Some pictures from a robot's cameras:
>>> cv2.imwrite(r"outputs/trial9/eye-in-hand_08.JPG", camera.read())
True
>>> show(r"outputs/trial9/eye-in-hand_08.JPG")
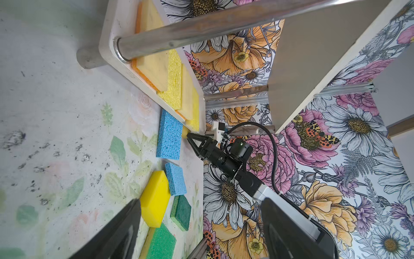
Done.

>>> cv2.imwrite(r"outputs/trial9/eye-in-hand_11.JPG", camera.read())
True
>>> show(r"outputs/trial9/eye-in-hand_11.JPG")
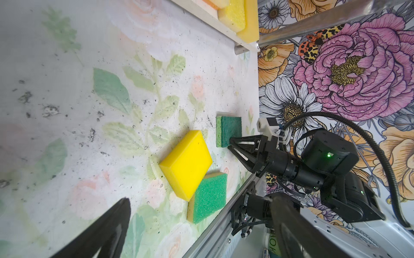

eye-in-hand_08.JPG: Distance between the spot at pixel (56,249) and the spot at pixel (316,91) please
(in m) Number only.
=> 0.418
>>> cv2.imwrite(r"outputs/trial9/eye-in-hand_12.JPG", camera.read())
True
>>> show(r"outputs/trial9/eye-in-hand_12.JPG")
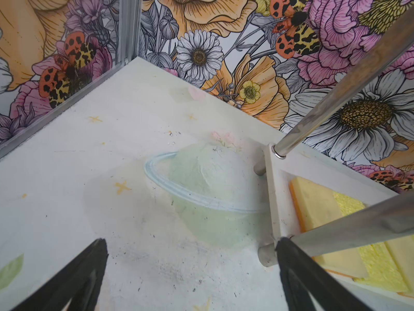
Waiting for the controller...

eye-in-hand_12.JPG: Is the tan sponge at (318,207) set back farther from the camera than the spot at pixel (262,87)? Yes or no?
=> no
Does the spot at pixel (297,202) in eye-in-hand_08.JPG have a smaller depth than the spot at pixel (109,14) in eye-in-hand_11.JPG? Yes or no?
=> no
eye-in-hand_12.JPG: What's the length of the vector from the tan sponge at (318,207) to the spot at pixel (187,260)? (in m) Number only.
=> 0.198
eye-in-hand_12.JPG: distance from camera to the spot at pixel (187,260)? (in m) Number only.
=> 0.238
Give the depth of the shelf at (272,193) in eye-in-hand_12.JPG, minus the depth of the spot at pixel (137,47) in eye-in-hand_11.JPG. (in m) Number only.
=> 0.099
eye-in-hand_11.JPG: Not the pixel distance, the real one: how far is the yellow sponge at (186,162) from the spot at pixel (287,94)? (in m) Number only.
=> 0.630
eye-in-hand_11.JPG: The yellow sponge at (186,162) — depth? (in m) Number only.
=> 0.221
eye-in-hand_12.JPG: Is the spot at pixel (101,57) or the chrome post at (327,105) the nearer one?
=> chrome post at (327,105)
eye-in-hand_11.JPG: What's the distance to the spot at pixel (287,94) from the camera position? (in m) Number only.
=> 0.661
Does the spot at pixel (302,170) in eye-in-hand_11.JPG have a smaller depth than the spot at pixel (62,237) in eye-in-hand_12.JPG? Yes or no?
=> no
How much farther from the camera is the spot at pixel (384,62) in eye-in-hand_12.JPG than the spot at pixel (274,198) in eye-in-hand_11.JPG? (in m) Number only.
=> 0.117
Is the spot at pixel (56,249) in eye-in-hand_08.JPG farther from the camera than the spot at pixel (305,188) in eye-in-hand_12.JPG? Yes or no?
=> no
